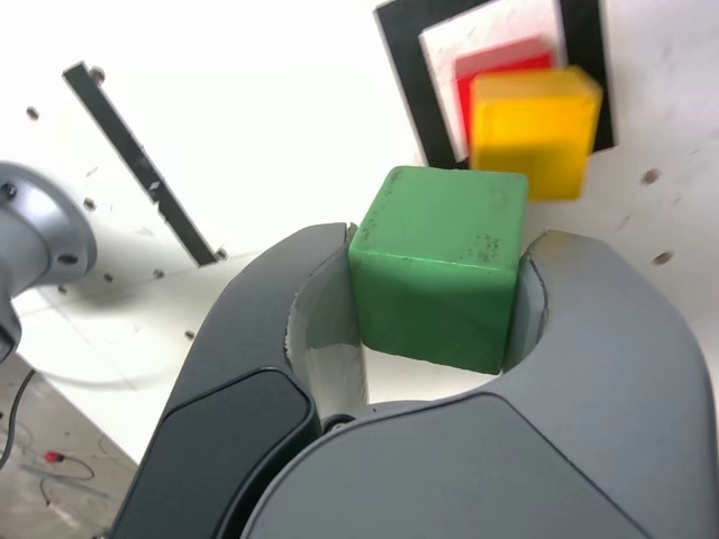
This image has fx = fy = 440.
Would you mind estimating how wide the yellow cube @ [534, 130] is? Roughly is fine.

Maybe 42 mm.

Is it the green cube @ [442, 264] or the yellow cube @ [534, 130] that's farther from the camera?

the yellow cube

